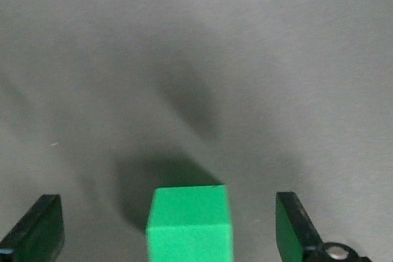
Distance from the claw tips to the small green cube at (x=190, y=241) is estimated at 1.3 centimetres.
